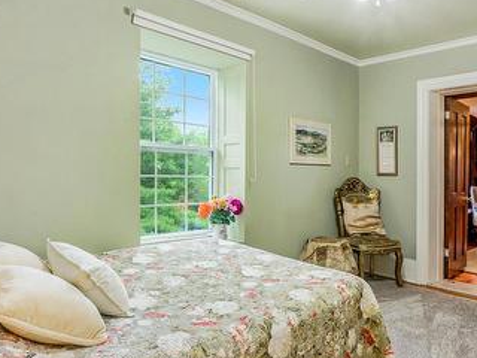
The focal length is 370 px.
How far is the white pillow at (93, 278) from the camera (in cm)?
137.9
